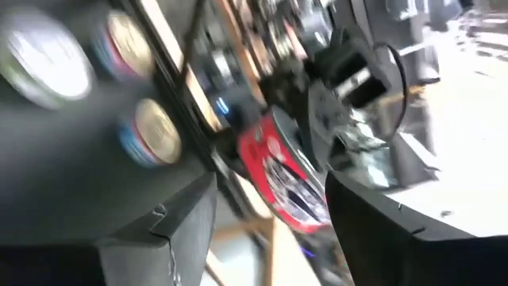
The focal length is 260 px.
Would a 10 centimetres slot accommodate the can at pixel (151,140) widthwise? yes
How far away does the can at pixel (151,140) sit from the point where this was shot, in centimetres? 38
